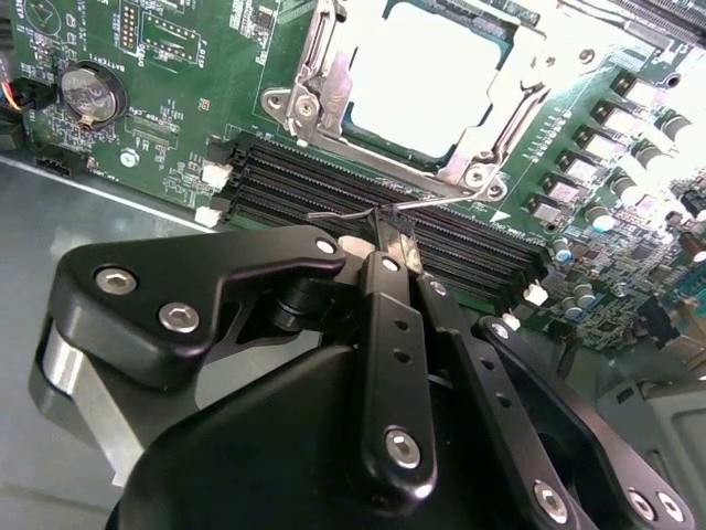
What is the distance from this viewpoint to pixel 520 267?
0.647 feet

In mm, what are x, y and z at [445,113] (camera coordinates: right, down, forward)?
(33, -52, 154)

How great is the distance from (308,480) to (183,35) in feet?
0.50

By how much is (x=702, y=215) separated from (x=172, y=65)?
0.680 ft

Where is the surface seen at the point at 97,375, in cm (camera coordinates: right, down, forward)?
(-4.1, 1.8, 7.0)

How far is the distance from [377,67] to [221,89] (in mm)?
60

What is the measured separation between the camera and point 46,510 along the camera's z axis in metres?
0.11

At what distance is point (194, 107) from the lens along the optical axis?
6.63 inches

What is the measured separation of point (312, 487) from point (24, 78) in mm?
189

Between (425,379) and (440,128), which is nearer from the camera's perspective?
(425,379)

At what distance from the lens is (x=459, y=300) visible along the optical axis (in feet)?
0.71

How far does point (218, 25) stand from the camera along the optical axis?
0.489ft

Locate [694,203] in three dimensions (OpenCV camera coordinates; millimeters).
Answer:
(133, -22, 167)

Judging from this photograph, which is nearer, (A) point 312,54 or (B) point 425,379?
(B) point 425,379

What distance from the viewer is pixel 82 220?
17.7cm

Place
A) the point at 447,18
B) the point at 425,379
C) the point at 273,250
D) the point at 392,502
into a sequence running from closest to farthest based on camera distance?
the point at 392,502 < the point at 425,379 < the point at 273,250 < the point at 447,18

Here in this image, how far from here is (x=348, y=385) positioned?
0.08 metres

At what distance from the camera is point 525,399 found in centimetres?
10.6

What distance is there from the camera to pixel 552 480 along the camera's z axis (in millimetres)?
71

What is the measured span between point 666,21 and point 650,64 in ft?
0.04

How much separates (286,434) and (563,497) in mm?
45

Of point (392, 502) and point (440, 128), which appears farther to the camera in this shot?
point (440, 128)

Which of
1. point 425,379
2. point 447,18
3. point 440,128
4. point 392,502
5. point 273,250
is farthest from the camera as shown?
point 440,128
